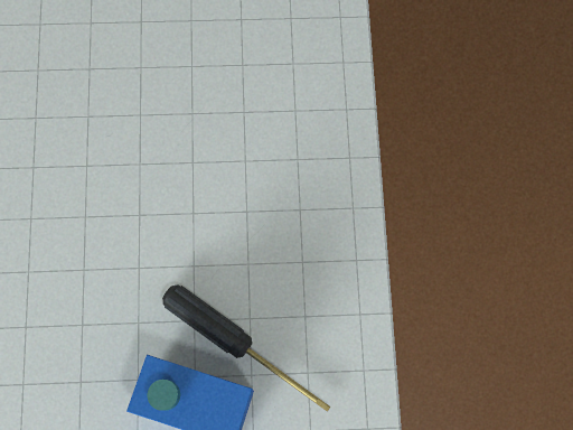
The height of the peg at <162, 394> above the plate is 15 millimetres.
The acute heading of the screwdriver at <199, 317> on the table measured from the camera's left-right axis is 35 degrees.
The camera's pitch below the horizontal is 75 degrees.
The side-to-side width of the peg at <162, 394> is 18 millimetres.
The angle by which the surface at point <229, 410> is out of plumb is 90 degrees.
